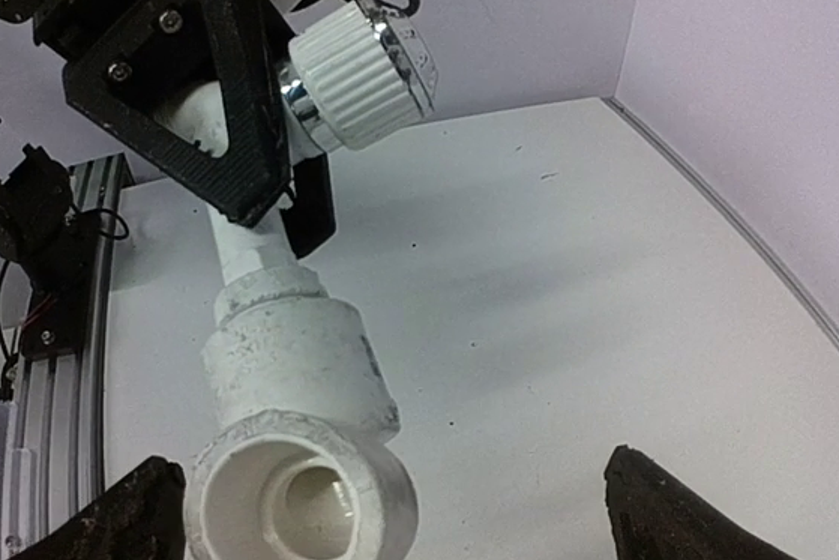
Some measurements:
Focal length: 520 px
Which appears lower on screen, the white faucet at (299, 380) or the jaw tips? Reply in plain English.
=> In the shot, the jaw tips appear lower than the white faucet at (299, 380).
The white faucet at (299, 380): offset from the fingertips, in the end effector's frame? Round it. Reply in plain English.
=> In the end effector's own frame, reaching the white faucet at (299, 380) takes a move of 2cm left, 2cm up and 1cm forward.
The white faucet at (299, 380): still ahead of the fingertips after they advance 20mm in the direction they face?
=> No.
